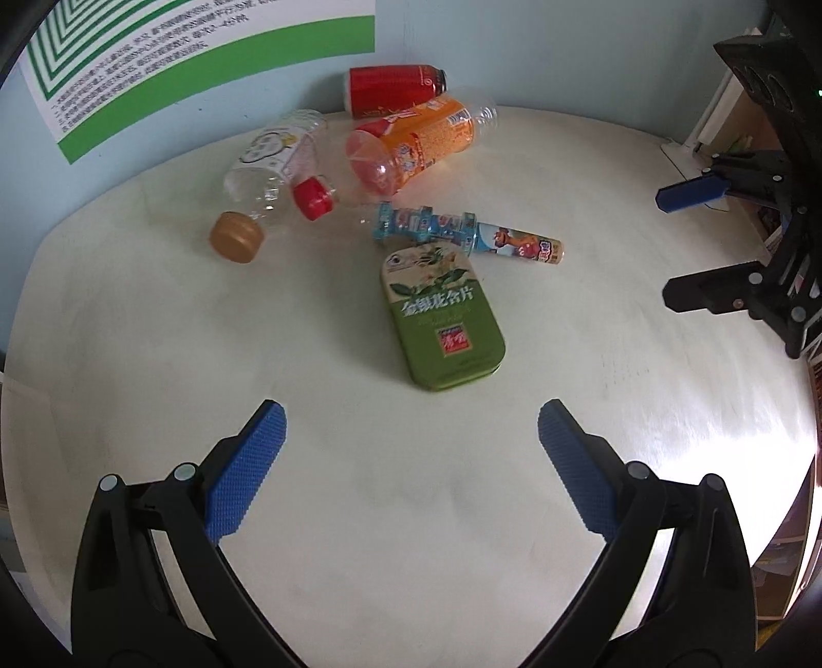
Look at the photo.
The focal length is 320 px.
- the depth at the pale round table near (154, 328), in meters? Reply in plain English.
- The estimated depth of the pale round table near (154, 328) from the camera is 0.199 m.
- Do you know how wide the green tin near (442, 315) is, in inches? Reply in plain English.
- The green tin near (442, 315) measures 2.4 in across.
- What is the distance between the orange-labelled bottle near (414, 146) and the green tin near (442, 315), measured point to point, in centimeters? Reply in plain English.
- A string stretched from the orange-labelled bottle near (414, 146) to the green tin near (442, 315) would measure 14.5 cm.
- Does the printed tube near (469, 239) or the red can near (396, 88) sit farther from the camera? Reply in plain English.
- Of the printed tube near (469, 239) and the red can near (396, 88), the camera is farther from the red can.
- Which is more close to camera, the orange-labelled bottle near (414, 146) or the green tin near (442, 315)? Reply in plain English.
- Comparing the orange-labelled bottle near (414, 146) and the green tin near (442, 315), the smaller distance from the camera belongs to the green tin.
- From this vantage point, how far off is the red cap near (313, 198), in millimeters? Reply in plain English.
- The distance between the lens and the red cap near (313, 198) is 213 mm.
